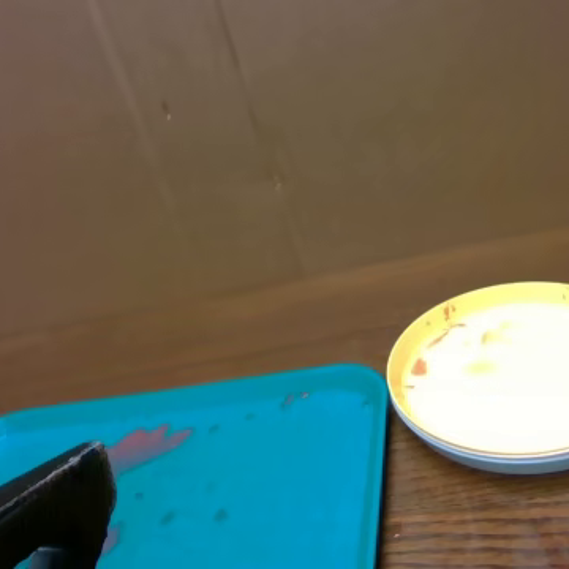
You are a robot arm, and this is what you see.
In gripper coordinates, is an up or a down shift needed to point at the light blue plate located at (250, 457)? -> down
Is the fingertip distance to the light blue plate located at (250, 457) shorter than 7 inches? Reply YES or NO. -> NO
